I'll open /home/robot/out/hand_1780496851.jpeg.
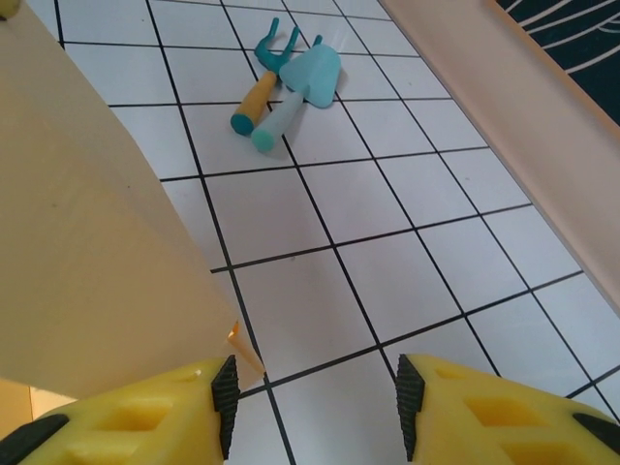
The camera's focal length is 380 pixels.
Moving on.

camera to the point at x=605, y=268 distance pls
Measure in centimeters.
45
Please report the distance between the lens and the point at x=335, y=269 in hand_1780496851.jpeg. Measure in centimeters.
35
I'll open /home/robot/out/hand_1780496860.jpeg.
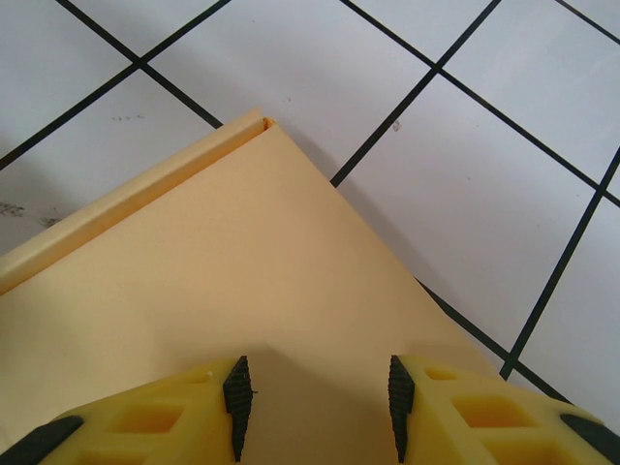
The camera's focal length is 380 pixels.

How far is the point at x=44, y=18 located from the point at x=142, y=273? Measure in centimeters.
14
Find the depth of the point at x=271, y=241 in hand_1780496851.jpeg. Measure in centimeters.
35
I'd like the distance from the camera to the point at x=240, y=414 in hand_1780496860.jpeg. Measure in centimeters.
9
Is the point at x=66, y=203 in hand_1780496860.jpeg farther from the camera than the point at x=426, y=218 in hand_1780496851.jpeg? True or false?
False.
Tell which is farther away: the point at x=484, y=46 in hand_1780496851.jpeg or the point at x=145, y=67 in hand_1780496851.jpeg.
point at x=484, y=46 in hand_1780496851.jpeg
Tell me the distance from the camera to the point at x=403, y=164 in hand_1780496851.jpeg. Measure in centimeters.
46
